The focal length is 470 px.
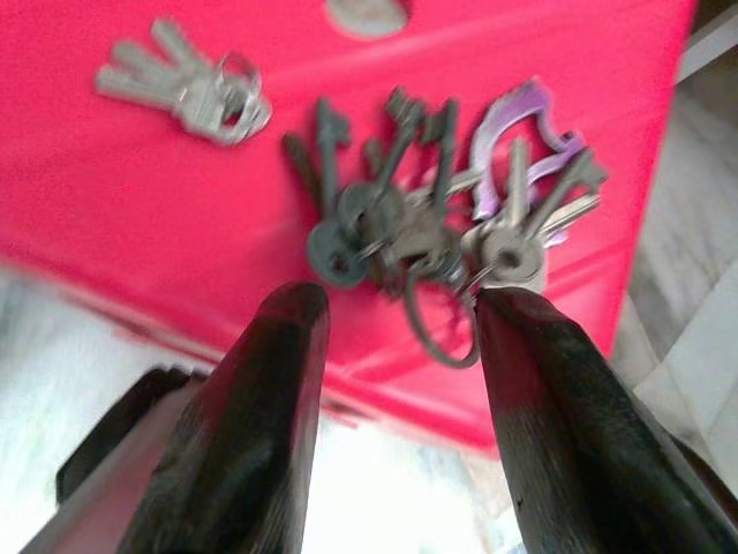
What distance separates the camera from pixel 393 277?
0.467ft

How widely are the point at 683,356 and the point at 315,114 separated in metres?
0.756

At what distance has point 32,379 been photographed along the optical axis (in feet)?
1.637

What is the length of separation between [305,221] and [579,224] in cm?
9.7

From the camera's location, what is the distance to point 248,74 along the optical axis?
0.481 ft

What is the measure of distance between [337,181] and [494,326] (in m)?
0.078

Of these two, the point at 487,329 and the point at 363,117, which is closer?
the point at 487,329

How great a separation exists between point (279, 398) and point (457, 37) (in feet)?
0.476

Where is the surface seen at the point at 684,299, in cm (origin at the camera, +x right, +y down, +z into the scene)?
(48.6, 4.5, 71.9)

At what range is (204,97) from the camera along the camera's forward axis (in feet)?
0.468

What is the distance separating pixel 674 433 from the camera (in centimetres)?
67.6

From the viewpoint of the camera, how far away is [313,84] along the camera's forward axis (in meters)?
0.153

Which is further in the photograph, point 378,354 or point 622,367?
point 622,367

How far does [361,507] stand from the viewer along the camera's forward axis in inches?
21.61

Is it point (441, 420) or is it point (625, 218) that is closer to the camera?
point (441, 420)

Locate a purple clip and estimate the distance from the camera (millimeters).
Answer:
[512, 128], 171 millimeters

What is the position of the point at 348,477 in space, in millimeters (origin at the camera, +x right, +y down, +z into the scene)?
(-25, 244, 551)

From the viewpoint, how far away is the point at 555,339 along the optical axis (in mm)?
69
